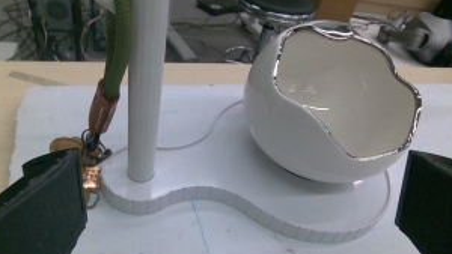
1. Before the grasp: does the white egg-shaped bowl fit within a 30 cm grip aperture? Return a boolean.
True
